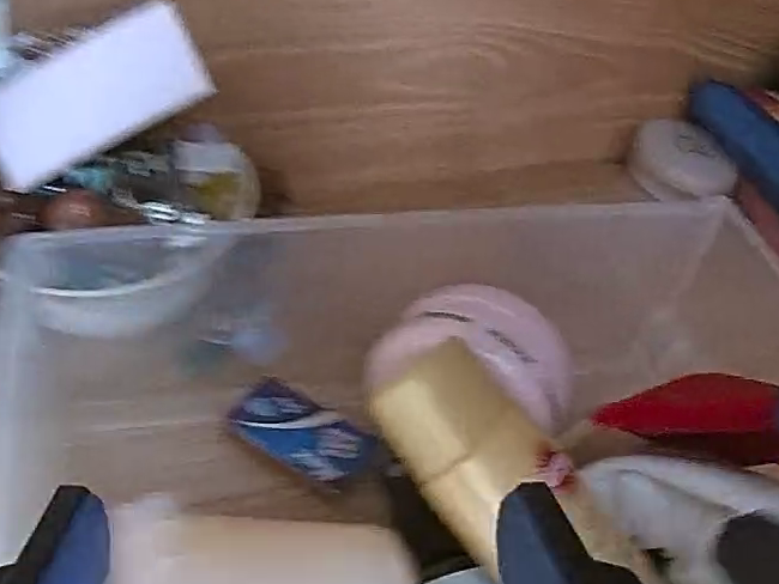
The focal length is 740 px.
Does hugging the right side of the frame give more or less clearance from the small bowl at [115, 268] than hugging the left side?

More

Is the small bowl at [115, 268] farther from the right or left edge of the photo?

Right

